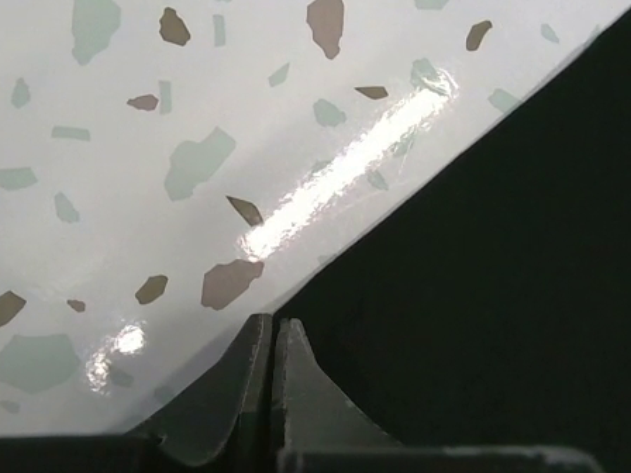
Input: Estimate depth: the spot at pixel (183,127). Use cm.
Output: Estimated at 16.4 cm.
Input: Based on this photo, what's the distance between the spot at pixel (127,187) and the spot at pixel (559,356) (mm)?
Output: It comes to 147 mm.
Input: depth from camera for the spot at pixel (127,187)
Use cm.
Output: About 15.9 cm from the camera.
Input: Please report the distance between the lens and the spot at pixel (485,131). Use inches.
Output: Close to 7.3 in.
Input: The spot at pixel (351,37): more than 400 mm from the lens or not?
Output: No
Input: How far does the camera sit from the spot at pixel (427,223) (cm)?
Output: That's 17.7 cm.
